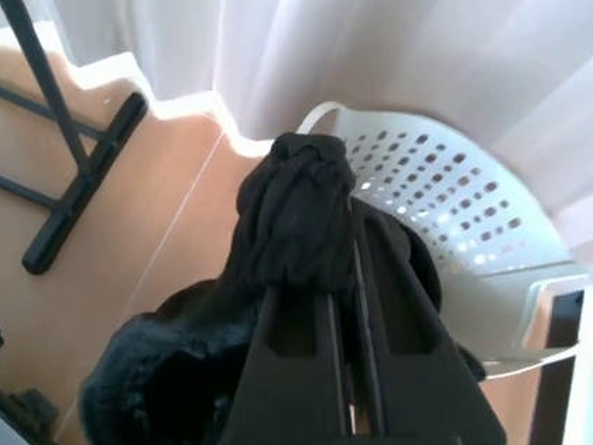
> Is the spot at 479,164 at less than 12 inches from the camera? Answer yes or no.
No
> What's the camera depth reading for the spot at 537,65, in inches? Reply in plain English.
From the look of it, the spot at 537,65 is 22.2 inches from the camera.
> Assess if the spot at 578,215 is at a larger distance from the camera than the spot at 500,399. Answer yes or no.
No
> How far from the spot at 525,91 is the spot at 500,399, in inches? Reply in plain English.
Taking depth into account, the spot at 500,399 and the spot at 525,91 are 24.8 inches apart.
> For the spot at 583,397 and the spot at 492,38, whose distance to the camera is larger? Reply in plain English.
Given the spot at 583,397 and the spot at 492,38, the farther one from the lens is the spot at 583,397.
